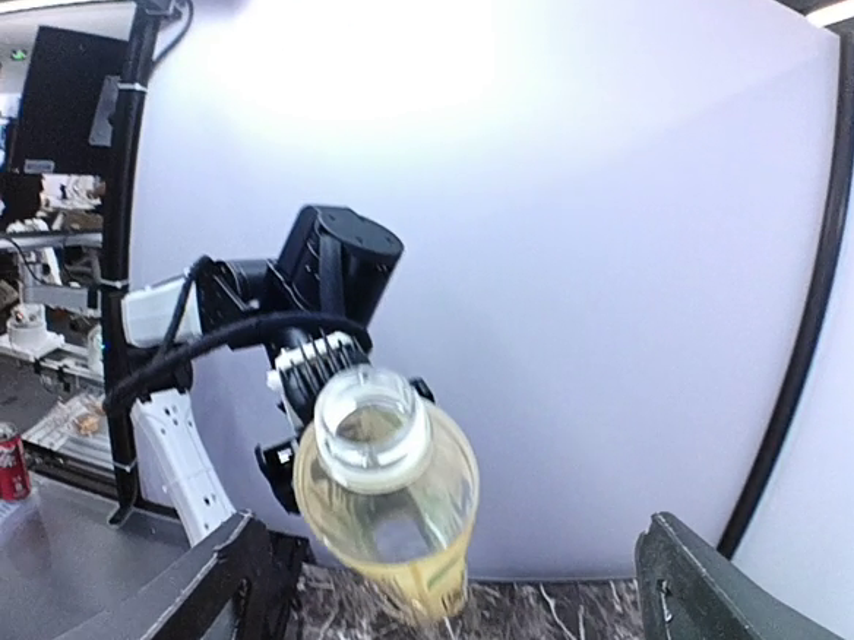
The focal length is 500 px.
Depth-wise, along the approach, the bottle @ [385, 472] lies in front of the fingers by 24 millimeters.
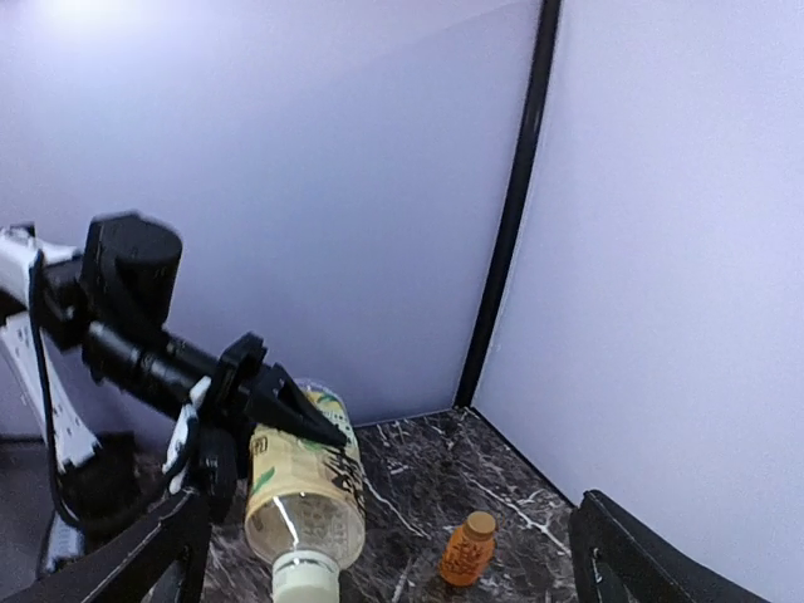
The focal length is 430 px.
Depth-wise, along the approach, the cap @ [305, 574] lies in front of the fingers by 28 millimeters.
